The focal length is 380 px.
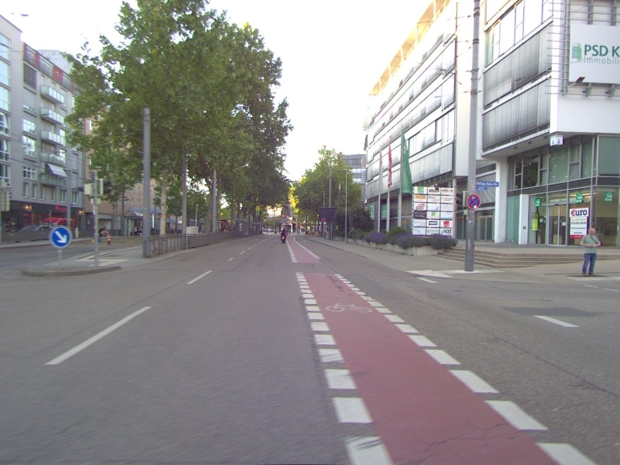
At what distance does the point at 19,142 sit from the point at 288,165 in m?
42.3

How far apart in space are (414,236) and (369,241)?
437 inches

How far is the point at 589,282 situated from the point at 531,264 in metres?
4.27

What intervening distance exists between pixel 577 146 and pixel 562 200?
3307 millimetres

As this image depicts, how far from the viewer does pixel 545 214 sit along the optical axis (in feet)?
86.6

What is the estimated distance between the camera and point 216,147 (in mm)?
19584

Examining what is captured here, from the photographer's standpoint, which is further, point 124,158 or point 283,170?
point 283,170

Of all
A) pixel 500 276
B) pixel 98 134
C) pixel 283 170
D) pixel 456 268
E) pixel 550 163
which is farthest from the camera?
pixel 283 170

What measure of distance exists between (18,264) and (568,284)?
18092mm

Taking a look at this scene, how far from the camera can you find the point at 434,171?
39.9 metres

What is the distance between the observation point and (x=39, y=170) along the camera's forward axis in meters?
49.4

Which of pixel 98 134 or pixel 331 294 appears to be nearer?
pixel 331 294

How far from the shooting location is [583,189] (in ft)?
77.5

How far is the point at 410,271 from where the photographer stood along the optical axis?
605 inches

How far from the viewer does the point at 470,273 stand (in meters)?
14.4

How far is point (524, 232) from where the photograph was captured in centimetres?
2838

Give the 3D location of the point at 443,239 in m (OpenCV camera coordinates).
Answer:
(8.12, 0.43, 23.37)

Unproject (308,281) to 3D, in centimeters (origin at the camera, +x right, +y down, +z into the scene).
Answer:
(-6, 133, 1076)

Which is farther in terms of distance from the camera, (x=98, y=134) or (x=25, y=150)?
(x=25, y=150)

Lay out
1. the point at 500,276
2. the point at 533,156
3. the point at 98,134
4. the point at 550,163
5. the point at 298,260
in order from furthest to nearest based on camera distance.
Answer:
the point at 533,156 > the point at 550,163 > the point at 98,134 > the point at 298,260 > the point at 500,276

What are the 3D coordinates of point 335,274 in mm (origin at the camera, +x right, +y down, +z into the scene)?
(850, 1363, 12764)

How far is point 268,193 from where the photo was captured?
2724 inches

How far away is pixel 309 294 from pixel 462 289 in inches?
183
